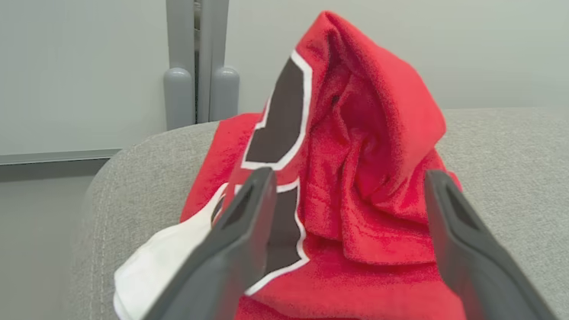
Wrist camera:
- Along the viewing direction, how far away is the black numeral at 283,113, in meters? A rough figure will do. Number only.
= 0.13
- For the log: distance between the black numeral at 283,113 and pixel 397,167, in meters? A rough figure will do. Number only.
= 0.05
- So is pixel 49,158 further from the camera than 0.3 m, would you say?
= yes
- Say the depth of pixel 471,46. (in meters) A rough figure will do. Number only.
= 0.68
- How far is pixel 354,121 from me, looking through this camera, in meters? A rough figure will do. Number only.
= 0.14
- In this picture, how far from the camera is pixel 221,47, in meters? A rough figure will do. Number only.
= 0.57
- Pick the farther one: pixel 397,167 or pixel 189,78.
= pixel 189,78
- Calculate the distance from pixel 471,46 to pixel 221,47. (in meters) A rough figure will do. Number only.
= 0.47
